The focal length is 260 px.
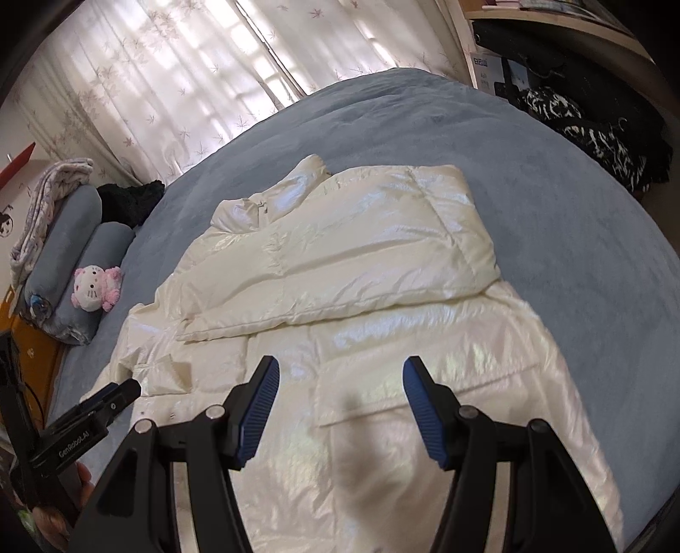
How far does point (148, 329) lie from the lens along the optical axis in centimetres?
36.9

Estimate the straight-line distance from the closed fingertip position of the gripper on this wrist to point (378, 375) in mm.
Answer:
74

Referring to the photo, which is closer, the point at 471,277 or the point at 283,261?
the point at 471,277

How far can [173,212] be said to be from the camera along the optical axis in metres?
0.79

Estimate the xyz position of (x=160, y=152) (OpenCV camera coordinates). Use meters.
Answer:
(-0.993, -0.773, 1.025)

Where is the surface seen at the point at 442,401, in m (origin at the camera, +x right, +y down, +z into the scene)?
(0.036, 0.038, 0.082)

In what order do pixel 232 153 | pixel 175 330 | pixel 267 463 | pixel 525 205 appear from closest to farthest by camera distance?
pixel 267 463 < pixel 525 205 < pixel 175 330 < pixel 232 153

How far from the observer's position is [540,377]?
5.51 inches

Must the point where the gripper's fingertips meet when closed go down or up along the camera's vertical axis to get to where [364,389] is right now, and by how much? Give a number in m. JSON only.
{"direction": "down", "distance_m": 0.036}

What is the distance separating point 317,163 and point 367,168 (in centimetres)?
8.5

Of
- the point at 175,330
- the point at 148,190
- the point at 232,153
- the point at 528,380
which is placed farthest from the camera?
the point at 148,190

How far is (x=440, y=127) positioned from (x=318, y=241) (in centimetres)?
37.8

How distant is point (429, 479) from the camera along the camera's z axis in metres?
0.13

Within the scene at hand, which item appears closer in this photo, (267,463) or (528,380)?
(528,380)

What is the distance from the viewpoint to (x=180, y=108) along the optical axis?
891 millimetres

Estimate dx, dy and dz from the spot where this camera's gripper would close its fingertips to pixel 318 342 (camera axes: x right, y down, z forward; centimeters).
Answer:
(-2.2, 0.9, 11.1)

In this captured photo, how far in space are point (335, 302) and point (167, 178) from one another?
1.50m

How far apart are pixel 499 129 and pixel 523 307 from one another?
1.287 feet

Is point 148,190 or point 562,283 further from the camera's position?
point 148,190

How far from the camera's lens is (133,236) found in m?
0.95

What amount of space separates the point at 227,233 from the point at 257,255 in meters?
0.15

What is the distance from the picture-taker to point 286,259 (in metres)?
0.29

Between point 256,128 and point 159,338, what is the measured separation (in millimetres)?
1028

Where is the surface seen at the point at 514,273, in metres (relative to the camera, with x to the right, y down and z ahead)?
(0.171, -0.020, 0.217)

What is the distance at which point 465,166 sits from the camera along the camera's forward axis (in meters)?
0.33

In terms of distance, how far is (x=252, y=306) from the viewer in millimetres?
279

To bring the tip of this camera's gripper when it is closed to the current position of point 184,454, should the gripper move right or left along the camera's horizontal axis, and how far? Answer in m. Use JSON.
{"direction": "left", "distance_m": 0.050}
